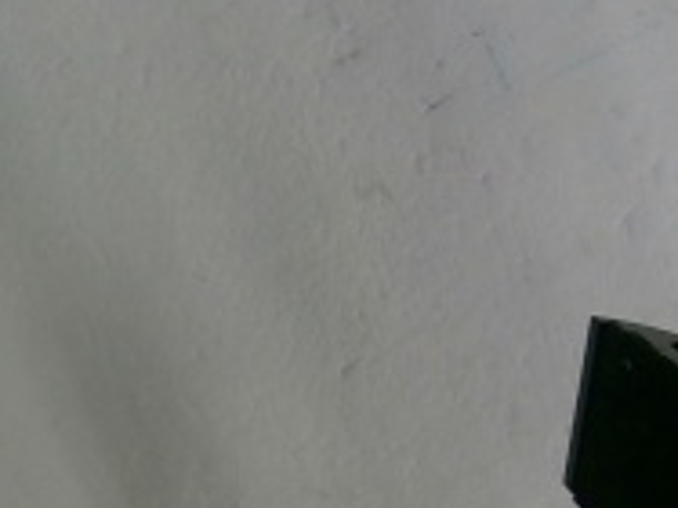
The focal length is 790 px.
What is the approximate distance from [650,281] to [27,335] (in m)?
0.135

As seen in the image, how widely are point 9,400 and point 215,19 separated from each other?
8.9cm

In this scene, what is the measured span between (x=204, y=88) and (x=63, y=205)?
0.037m

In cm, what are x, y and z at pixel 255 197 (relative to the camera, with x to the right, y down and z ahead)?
(-1.8, -1.2, 16.5)

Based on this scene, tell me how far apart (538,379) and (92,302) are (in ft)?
0.322

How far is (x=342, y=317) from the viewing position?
171 millimetres

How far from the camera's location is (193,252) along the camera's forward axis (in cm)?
16.2

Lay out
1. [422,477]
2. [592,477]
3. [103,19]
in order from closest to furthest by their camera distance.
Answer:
[592,477] → [103,19] → [422,477]

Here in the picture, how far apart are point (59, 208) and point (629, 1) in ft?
0.417

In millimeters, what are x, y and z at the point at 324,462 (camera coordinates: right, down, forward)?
(-3, 45, 171)

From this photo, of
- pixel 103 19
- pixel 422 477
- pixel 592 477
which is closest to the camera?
pixel 592 477

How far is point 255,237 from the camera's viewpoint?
16.5 centimetres

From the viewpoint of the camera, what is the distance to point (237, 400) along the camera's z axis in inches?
6.51

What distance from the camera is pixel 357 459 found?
0.566 feet

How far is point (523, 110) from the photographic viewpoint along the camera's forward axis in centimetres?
18.0

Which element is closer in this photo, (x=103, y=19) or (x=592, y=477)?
(x=592, y=477)

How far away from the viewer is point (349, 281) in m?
0.171

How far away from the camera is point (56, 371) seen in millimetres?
155

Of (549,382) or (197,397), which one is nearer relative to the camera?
(197,397)

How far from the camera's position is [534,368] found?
0.598ft

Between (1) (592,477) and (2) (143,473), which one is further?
(2) (143,473)

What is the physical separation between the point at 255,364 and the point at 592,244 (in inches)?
3.05

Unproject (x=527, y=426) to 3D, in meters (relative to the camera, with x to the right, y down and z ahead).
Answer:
(0.040, 0.038, 0.182)
